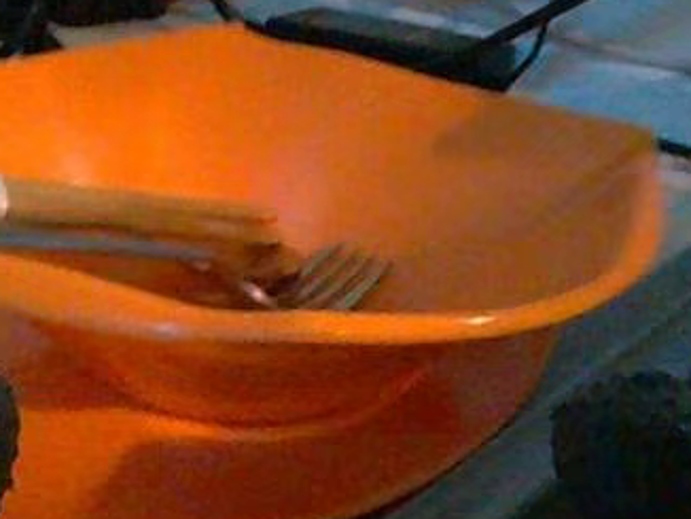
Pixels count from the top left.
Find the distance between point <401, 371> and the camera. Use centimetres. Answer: It's 20.7 cm away.
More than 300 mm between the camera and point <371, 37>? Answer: Yes.
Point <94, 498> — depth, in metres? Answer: The camera is 0.166 m from point <94, 498>.
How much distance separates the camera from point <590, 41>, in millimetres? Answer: The camera is 458 mm from point <590, 41>.
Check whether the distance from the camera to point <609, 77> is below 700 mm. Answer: Yes.
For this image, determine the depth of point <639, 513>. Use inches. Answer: About 3.5 in.
